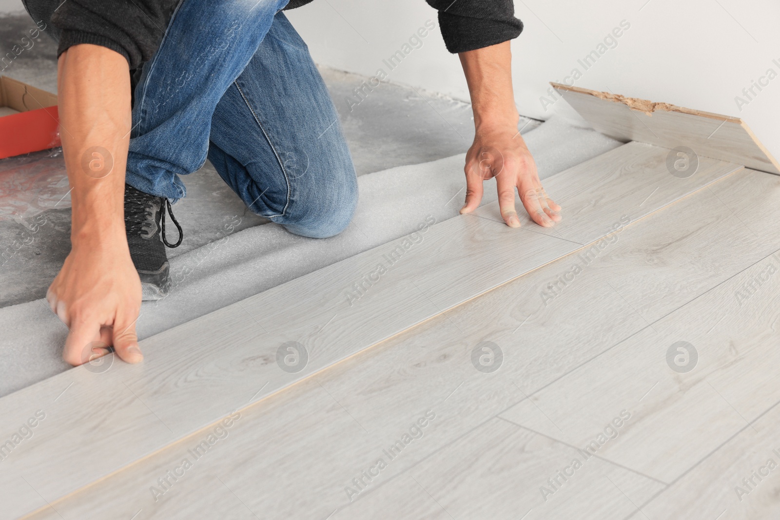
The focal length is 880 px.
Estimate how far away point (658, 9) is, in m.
1.592
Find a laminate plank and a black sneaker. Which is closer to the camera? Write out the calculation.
Laminate plank: at (616, 191), depth: about 149.9 cm
Black sneaker: at (148, 240), depth: about 126.2 cm
Compare the depths: 126.2 < 149.9
Answer: black sneaker
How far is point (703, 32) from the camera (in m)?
1.542
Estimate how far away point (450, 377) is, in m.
1.063
